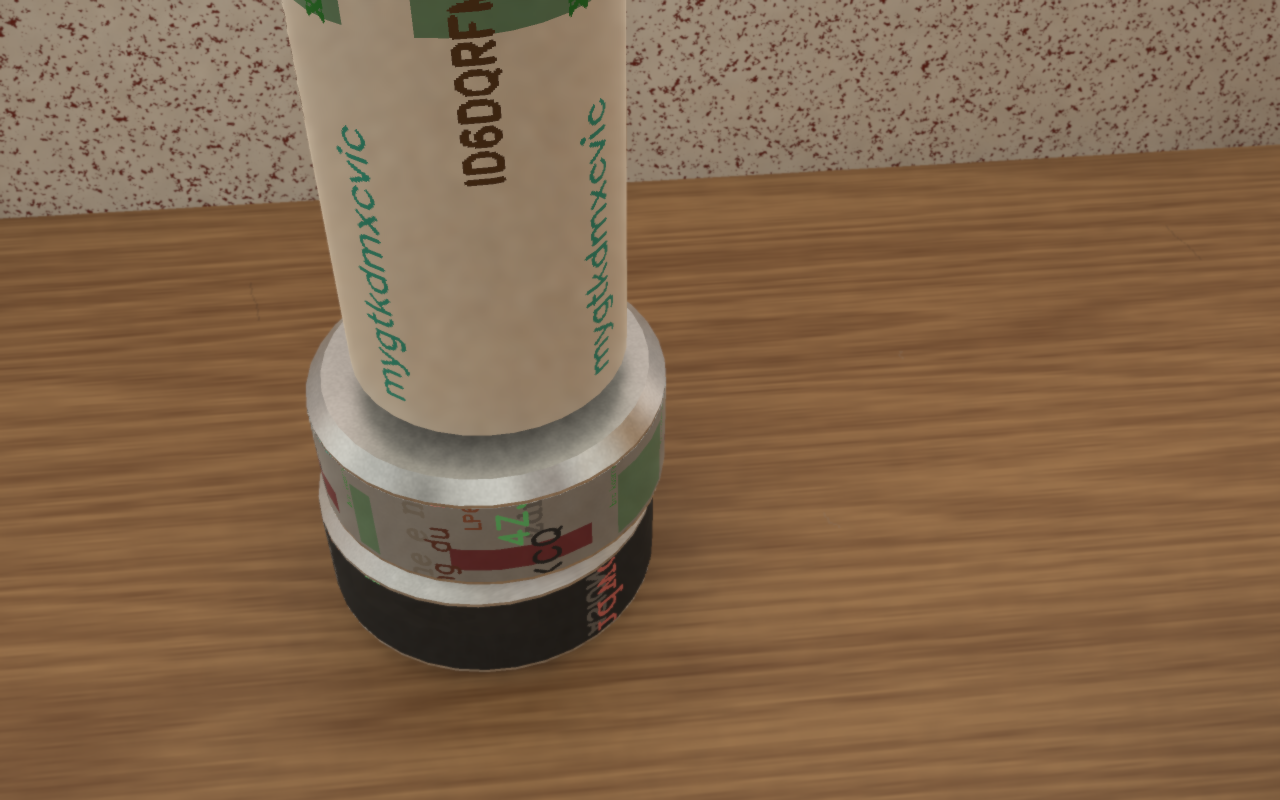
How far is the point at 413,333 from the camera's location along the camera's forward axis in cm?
27.6

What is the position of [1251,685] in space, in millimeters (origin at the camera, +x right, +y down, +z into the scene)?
(152, 71, 339)

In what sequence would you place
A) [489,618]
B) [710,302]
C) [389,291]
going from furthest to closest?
[710,302], [489,618], [389,291]

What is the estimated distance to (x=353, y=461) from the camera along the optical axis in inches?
11.80

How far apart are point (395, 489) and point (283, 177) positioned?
0.720ft

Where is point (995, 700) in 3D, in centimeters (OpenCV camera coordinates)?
(8.8, 7.4, 33.5)

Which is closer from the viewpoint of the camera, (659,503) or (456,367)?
(456,367)

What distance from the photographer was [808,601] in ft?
1.172

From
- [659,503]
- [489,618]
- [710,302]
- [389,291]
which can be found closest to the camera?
[389,291]

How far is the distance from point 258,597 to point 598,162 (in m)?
0.164

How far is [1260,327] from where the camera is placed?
43.8 centimetres

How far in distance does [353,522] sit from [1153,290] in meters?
0.281

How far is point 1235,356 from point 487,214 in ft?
0.911

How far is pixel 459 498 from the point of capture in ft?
0.960

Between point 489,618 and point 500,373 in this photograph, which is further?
point 489,618

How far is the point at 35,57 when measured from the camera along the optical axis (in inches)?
17.20

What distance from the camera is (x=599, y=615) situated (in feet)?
1.111

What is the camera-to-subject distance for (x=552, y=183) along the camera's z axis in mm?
255

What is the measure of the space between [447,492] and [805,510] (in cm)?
12.4

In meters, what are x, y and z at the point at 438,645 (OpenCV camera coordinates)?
(-0.049, 0.060, 0.330)

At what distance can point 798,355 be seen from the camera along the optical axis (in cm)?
42.7

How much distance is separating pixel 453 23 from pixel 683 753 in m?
0.181

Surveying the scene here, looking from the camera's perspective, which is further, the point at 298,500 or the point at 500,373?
the point at 298,500
